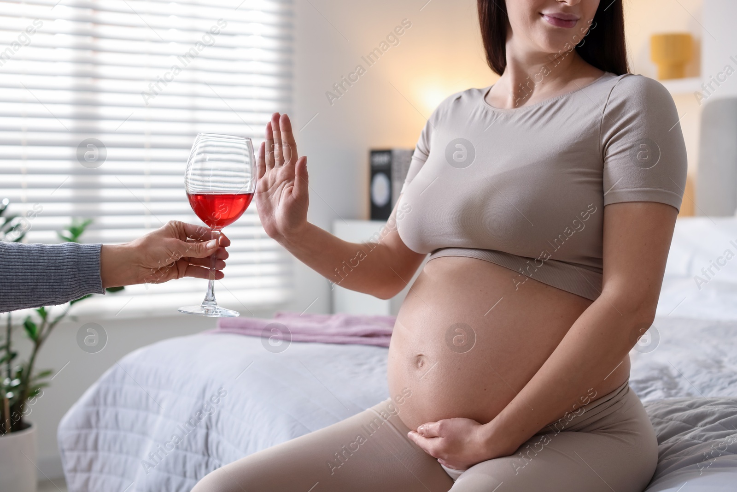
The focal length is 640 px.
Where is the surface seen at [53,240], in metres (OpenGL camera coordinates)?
(-1.34, 0.03, -2.74)

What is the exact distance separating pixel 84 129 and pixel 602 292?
252 cm

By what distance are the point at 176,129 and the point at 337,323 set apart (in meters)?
1.43

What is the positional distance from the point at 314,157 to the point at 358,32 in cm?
73

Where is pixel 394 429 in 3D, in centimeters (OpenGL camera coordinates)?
(4, -29, -101)

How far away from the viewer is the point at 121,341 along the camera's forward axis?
2906 mm

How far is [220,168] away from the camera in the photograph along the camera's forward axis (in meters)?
0.90

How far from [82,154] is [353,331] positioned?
1567mm

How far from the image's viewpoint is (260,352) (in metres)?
1.78

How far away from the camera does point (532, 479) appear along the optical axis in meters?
0.79

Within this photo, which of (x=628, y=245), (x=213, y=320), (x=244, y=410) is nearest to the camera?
(x=628, y=245)

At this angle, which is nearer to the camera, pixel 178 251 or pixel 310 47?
pixel 178 251

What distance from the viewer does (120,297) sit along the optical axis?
9.41 ft

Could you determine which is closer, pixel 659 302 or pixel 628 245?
pixel 628 245

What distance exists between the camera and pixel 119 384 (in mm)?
1975

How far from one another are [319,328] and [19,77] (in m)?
1.69

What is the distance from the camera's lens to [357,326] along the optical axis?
82.5 inches

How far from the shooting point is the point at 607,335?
86 cm

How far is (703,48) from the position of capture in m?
2.83

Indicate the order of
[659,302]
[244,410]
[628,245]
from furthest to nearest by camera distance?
[659,302], [244,410], [628,245]

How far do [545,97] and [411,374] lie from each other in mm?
504

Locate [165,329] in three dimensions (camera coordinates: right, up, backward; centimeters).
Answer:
(-95, -39, -301)

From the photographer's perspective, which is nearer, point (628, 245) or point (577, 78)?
point (628, 245)
